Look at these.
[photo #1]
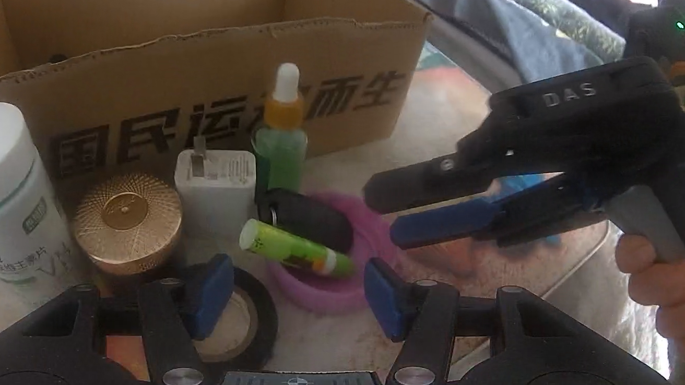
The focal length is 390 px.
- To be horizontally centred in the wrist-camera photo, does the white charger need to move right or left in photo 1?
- Right.
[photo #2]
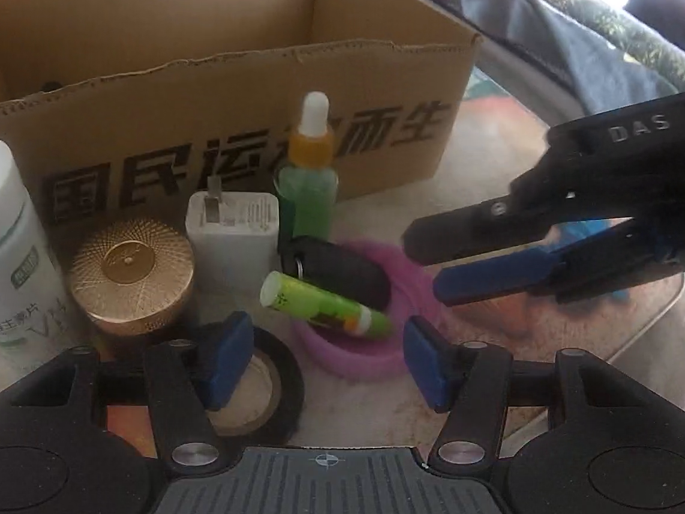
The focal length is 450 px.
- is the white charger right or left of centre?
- Left.
